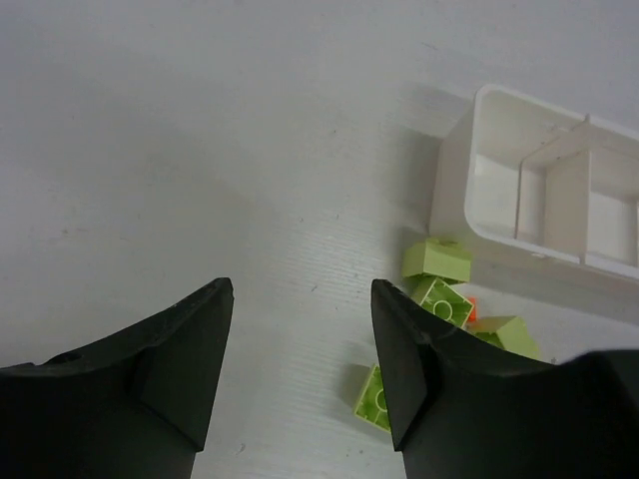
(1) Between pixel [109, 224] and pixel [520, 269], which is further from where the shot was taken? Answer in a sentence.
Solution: Of pixel [520, 269] and pixel [109, 224], the more distant from the viewpoint is pixel [520, 269].
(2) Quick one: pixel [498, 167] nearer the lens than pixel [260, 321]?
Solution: No
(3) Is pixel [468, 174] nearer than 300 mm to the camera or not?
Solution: Yes
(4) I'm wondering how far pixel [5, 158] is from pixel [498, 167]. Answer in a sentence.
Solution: Measured in 3D, the distance from pixel [498, 167] to pixel [5, 158] is 324 mm.
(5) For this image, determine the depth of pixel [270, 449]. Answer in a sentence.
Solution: Relative to the camera, pixel [270, 449] sits at a depth of 223 mm.
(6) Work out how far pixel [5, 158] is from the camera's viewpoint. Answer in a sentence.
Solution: From where the picture was taken, pixel [5, 158] is about 222 mm away.
